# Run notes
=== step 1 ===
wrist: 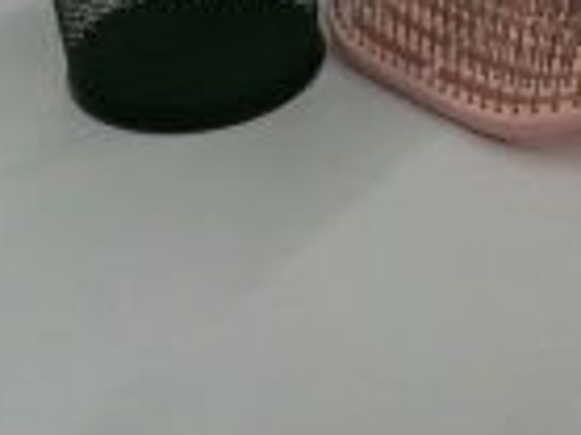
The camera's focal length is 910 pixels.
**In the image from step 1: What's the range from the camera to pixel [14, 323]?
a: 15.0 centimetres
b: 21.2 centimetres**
b

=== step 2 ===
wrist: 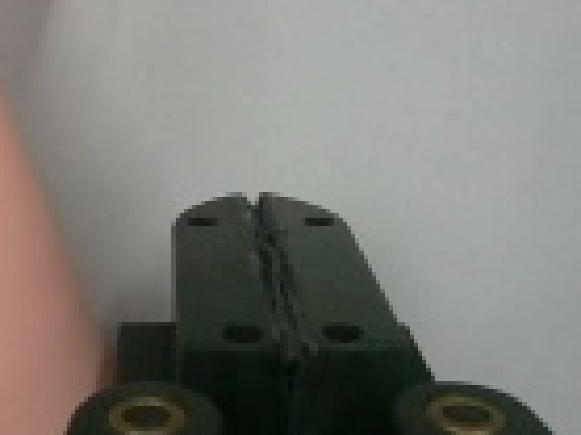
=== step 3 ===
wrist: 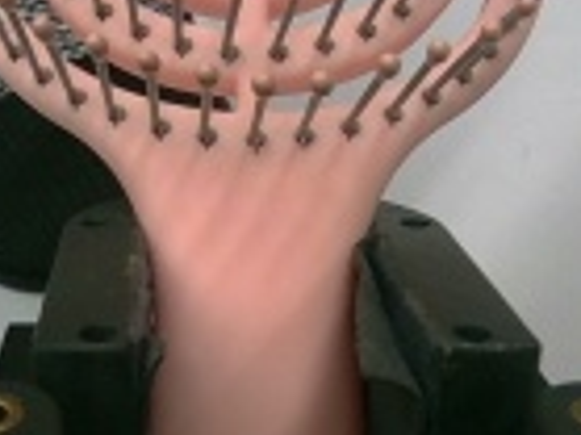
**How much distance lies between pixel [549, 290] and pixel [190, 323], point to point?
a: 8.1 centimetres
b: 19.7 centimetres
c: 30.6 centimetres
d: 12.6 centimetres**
d

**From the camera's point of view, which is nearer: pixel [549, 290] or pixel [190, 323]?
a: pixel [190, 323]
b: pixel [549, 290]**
a

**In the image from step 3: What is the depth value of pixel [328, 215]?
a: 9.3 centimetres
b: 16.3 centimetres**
a

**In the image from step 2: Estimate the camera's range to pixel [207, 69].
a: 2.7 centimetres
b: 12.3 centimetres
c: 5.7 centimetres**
b

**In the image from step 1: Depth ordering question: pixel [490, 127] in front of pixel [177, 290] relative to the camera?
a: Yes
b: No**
b

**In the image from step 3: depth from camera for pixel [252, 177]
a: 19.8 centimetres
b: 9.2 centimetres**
b

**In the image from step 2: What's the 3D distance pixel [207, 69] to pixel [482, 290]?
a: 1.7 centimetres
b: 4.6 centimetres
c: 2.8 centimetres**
b

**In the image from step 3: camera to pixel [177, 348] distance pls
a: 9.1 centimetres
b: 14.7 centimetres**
a

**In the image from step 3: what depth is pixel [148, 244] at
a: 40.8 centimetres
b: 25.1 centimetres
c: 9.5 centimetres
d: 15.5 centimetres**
c

